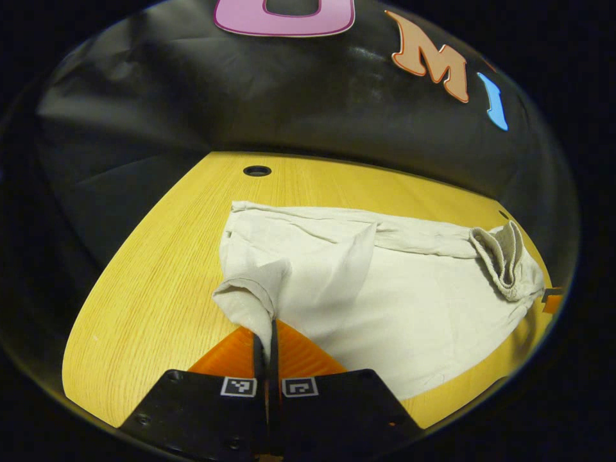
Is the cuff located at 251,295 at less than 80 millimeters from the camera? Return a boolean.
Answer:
false
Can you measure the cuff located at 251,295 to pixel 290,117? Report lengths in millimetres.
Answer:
418
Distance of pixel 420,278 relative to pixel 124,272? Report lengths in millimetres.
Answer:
313
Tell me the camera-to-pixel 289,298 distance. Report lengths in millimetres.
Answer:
156
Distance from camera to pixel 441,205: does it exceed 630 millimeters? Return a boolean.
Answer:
false
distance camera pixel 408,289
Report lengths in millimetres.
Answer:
184
